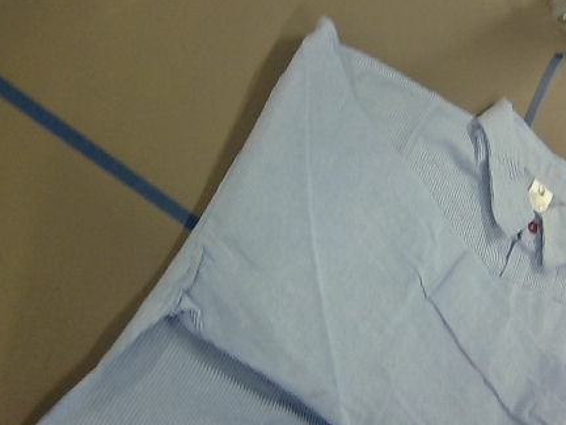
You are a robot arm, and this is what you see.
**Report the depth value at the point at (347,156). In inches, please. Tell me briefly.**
The point at (347,156) is at a depth of 18.7in.

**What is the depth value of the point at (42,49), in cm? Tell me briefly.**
Along the camera's viewing axis, the point at (42,49) is 38.6cm out.

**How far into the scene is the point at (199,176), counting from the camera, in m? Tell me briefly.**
The estimated depth of the point at (199,176) from the camera is 0.418m.

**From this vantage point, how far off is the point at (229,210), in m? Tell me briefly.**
The point at (229,210) lies at roughly 0.423m from the camera.

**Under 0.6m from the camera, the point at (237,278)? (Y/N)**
Y

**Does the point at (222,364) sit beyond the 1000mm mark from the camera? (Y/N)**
N

